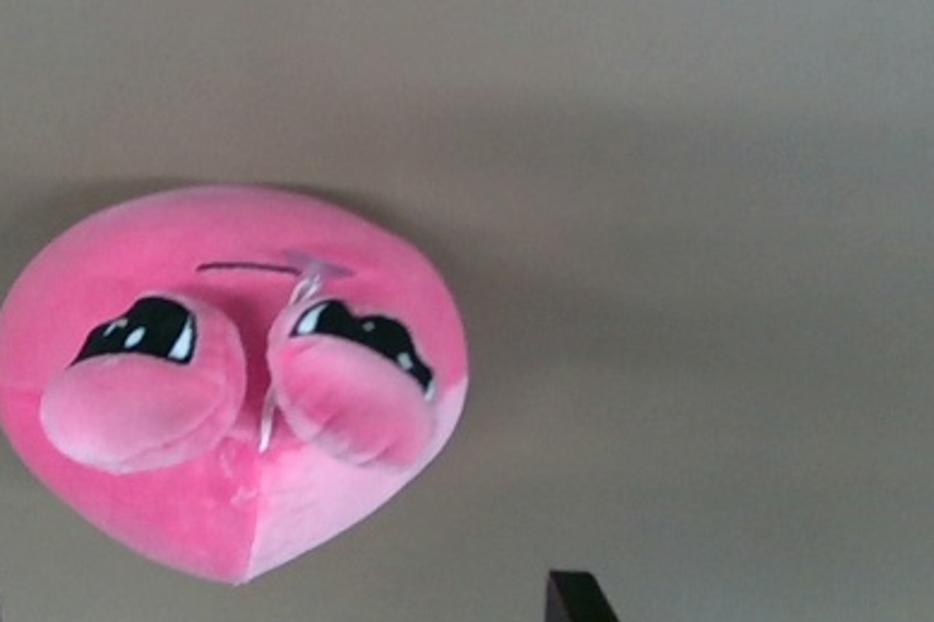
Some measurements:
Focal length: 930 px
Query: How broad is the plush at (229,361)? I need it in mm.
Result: About 164 mm across.
